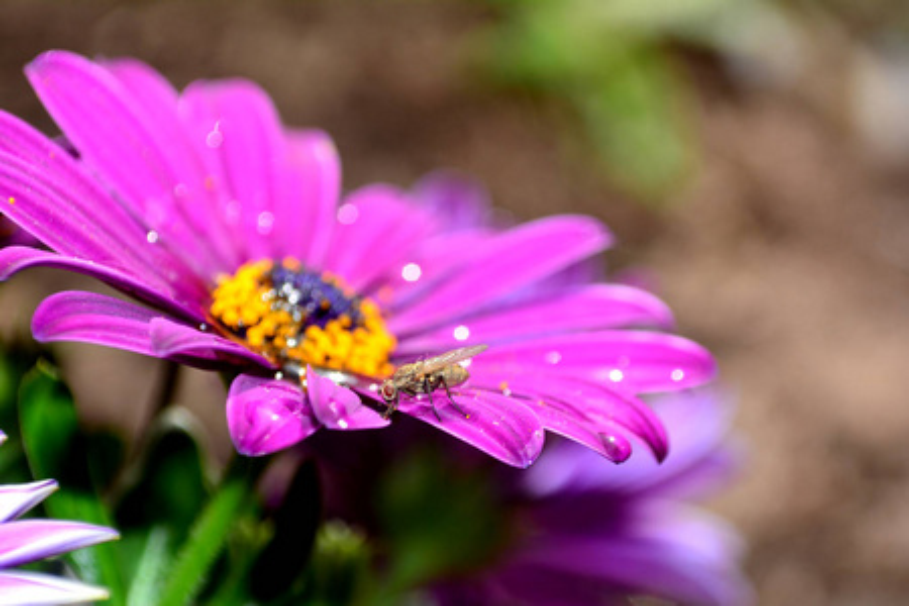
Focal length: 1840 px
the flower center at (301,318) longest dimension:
14 millimeters
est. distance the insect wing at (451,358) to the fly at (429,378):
5 millimeters
